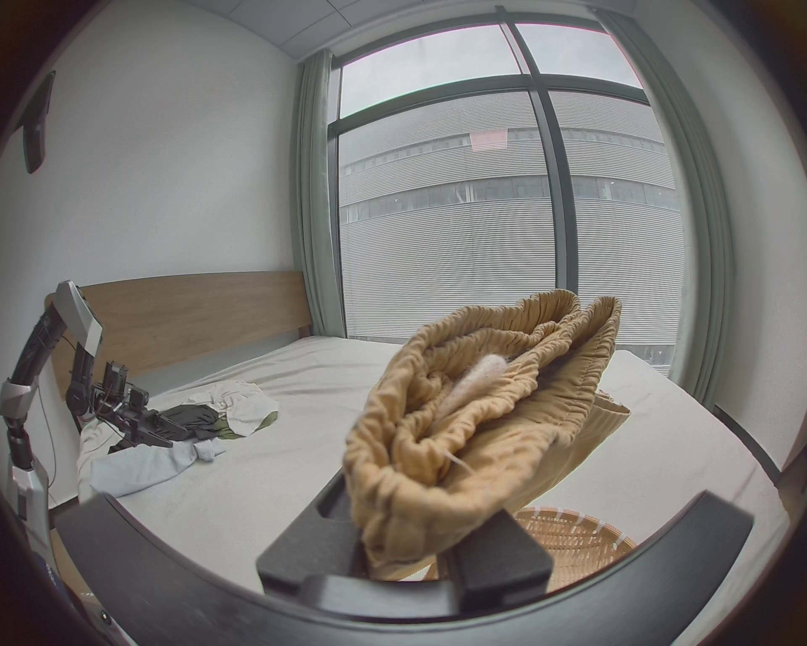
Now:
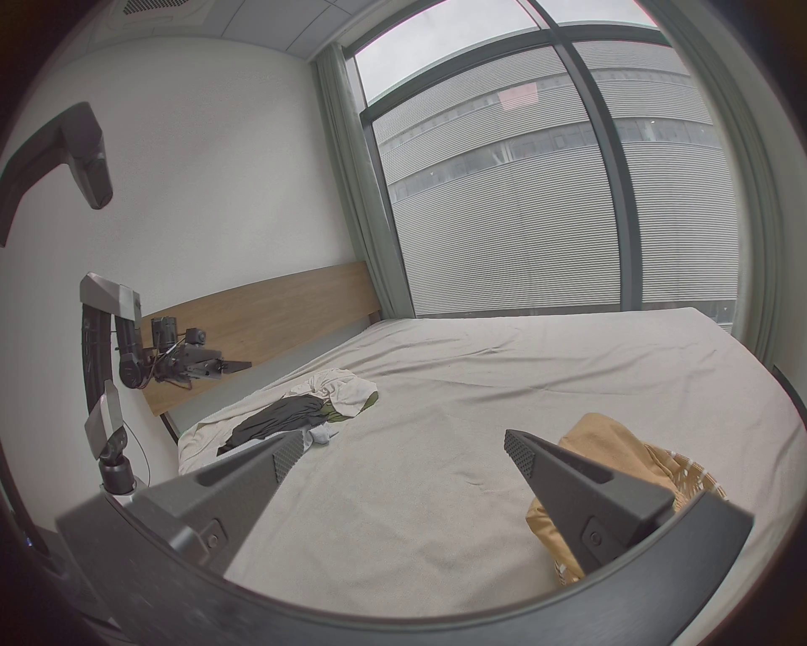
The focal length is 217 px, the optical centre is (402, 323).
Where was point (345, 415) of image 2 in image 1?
[237, 433]
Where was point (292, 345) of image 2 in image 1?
[207, 349]
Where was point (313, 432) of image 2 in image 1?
[198, 447]
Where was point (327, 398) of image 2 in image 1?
[223, 411]
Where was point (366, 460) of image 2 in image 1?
[244, 487]
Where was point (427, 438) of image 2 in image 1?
[312, 472]
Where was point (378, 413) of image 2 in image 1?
[272, 436]
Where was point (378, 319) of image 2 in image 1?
[307, 334]
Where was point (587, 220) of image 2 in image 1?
[527, 260]
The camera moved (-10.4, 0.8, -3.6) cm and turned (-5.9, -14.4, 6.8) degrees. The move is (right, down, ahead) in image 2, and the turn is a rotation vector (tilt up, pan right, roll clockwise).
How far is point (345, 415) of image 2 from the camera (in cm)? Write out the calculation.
In image 1: (237, 433)
Lens distortion: too large to triangulate
Estimated depth ≈ 61.4 cm
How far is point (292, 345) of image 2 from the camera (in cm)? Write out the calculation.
In image 1: (207, 349)
Lens distortion: too large to triangulate
Estimated depth ≈ 110.0 cm
